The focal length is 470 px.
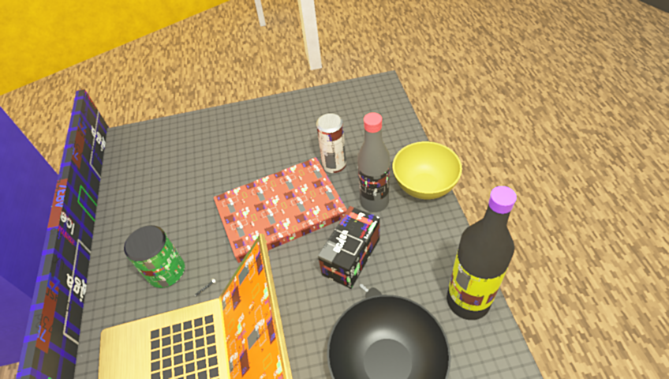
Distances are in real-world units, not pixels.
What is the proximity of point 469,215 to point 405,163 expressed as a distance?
90.1 cm

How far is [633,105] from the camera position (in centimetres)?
209.5

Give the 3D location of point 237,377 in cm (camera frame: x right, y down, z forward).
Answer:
(-15.2, 29.3, 72.7)

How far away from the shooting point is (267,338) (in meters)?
0.655

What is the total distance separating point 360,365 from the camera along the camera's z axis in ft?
2.503

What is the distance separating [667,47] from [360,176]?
2252mm

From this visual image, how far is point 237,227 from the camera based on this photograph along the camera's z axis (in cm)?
92.8

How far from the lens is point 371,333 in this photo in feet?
2.598

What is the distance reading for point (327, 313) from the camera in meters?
0.828

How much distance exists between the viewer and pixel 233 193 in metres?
0.983

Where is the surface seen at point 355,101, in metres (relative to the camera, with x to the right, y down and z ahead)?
(0.052, -0.219, 1.166)

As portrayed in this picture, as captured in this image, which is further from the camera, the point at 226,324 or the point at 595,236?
the point at 595,236

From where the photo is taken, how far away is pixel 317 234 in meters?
0.932

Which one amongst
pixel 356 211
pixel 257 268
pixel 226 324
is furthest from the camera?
pixel 356 211

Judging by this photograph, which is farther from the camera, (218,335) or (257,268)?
(218,335)

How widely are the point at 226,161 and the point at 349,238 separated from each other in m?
0.396

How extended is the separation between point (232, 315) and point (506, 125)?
1674 millimetres

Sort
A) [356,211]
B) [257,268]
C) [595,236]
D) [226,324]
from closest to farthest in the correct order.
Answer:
[257,268], [226,324], [356,211], [595,236]

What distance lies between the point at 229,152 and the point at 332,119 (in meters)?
0.289

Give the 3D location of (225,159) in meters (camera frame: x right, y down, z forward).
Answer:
(-0.252, -0.070, 1.080)

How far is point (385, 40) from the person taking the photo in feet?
8.339

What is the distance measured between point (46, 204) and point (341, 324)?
3.912ft
